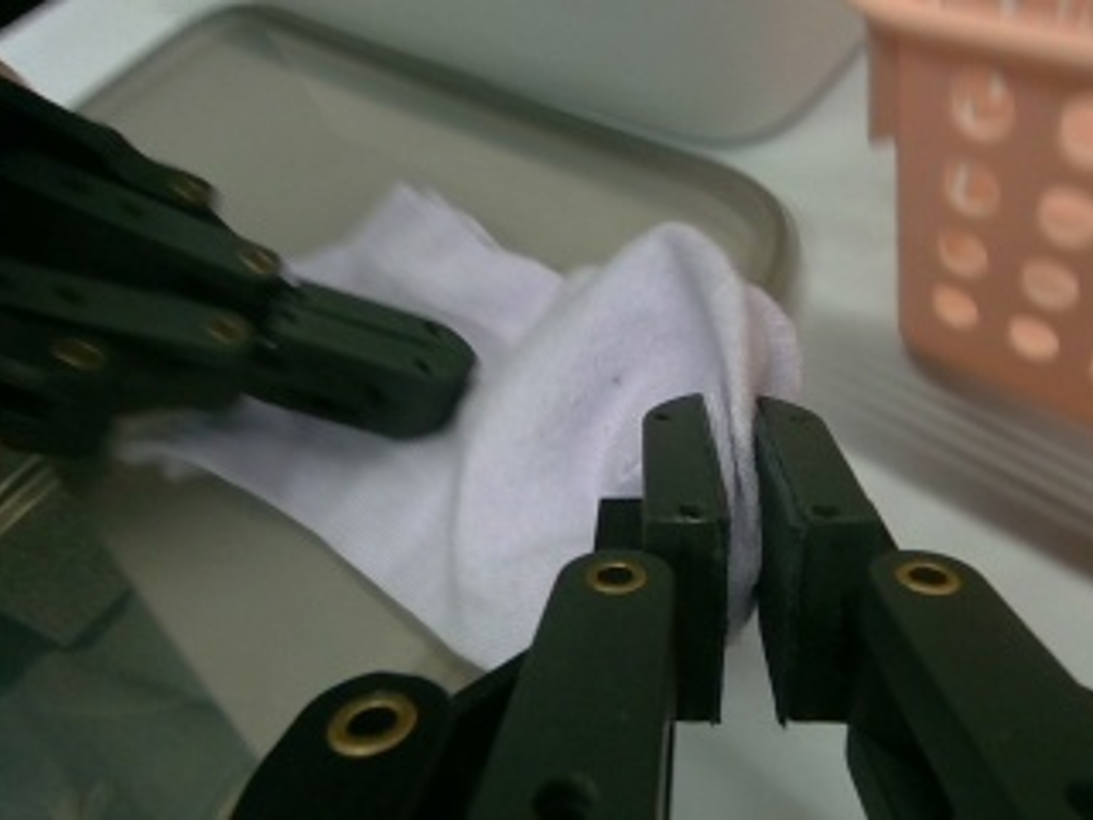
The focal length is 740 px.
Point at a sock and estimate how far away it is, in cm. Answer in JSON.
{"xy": [623, 360], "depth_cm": 12.5}
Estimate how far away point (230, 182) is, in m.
0.258
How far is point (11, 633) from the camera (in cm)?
17.7
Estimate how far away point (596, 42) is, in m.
0.198
